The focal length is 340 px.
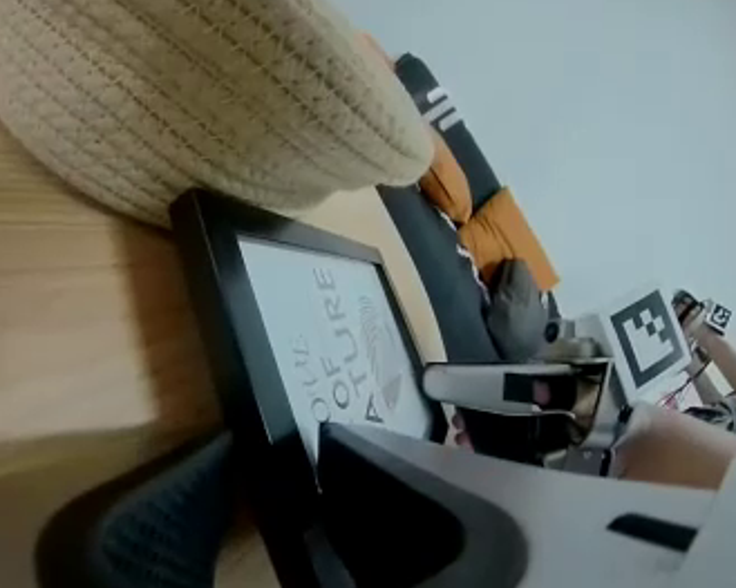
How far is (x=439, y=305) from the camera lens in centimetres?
124.9

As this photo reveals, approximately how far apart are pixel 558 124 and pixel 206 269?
1931mm

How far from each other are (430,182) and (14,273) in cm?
123.8

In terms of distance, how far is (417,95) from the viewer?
1523mm

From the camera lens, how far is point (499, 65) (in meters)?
1.458

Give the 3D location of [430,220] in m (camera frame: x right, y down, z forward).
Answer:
(0.228, -0.259, 1.216)

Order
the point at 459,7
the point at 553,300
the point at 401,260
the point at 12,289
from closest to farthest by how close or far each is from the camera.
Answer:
the point at 12,289 → the point at 401,260 → the point at 459,7 → the point at 553,300

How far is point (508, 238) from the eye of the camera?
163.7 centimetres

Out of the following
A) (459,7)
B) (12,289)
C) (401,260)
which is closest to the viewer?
(12,289)

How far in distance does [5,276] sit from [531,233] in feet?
6.168

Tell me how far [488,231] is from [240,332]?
1.656m

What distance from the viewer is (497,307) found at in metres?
1.298

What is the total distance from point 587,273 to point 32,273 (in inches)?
87.15

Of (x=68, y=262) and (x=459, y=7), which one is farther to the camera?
(x=459, y=7)

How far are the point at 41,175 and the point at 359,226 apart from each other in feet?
0.829

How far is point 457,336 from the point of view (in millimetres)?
1279

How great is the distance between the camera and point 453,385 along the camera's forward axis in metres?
0.230

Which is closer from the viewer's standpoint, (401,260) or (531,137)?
(401,260)

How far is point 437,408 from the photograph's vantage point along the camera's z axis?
258 mm

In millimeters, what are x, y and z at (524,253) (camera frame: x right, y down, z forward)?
(776, -186, 1675)

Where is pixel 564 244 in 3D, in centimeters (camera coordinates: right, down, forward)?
(107.4, -24.5, 180.0)

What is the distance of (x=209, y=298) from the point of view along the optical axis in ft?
0.314
